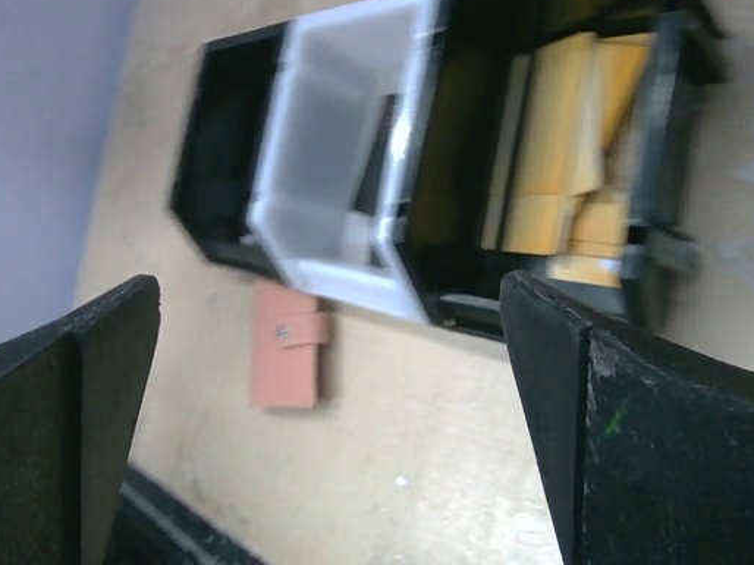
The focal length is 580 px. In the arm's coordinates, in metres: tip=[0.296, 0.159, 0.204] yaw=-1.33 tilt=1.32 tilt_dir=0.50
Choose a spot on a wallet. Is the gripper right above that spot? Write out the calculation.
Wallet: at (291, 322)
Going straight down, the gripper lands at: (618, 339)
Gap right in the picture ≈ -0.215 m
Gap up in the picture ≈ 0.029 m
Picture right, in the arm's axes = (cos(yaw), sin(yaw)) = (cos(-1.33), sin(-1.33)) = (0.238, -0.971)
Picture up, in the arm's axes = (-sin(yaw), cos(yaw)) = (0.971, 0.238)
Move = gap right × picture right + gap up × picture up = -0.215 × (0.238, -0.971) + 0.029 × (0.971, 0.238) = (-0.023, 0.216) m
Target = tip + move = (0.296, 0.159) + (-0.023, 0.216) = (0.273, 0.375) m
Length of the move = √((-0.023)² + 0.216²) = 0.217 m
Lined up (within 0.02 m)? 0.217 ≥ 0.02, so no
